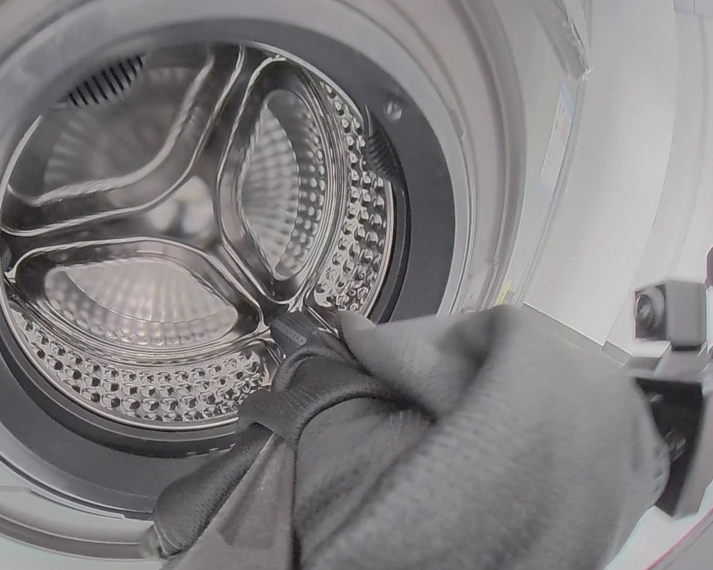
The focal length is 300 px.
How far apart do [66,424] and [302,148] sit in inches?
17.43

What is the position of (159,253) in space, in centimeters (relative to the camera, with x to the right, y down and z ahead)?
(-25.2, -4.0, 33.5)

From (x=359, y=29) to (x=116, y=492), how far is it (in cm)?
27.9

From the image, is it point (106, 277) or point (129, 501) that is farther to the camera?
point (106, 277)

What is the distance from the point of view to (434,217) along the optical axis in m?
0.215

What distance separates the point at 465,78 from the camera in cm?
15.7

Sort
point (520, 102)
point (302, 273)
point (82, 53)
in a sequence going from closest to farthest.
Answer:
point (82, 53)
point (520, 102)
point (302, 273)

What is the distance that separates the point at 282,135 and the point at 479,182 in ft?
1.024

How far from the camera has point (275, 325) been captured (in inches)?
19.09

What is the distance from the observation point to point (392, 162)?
21.0 cm

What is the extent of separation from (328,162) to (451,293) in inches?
12.42

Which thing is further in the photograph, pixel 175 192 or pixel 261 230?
pixel 261 230

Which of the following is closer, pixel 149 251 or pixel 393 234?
pixel 393 234

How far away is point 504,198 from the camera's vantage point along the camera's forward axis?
23.4 cm

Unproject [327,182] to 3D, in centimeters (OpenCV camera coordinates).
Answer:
(-4.4, -16.4, 46.4)

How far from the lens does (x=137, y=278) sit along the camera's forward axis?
0.336m

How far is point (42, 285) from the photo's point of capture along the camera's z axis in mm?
255

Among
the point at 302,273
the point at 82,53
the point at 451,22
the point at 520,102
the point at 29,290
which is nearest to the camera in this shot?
the point at 82,53

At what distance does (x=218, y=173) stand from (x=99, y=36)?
30.8cm

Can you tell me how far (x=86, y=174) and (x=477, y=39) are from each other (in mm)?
395

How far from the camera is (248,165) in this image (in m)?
0.367

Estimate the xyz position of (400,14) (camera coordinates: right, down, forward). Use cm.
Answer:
(2.6, -12.9, 11.4)

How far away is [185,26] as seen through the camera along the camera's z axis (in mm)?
69
